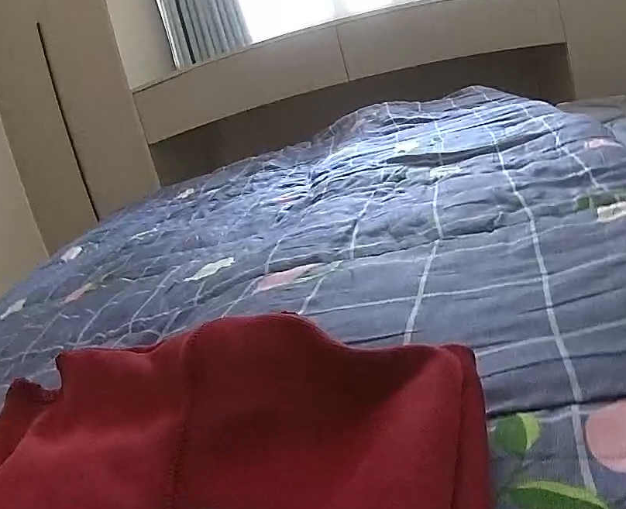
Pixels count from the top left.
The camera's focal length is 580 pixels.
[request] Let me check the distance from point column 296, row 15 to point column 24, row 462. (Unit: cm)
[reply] 234
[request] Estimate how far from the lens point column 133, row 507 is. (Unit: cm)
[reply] 15
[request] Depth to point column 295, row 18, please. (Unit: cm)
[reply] 226
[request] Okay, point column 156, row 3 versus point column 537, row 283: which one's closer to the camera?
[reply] point column 537, row 283
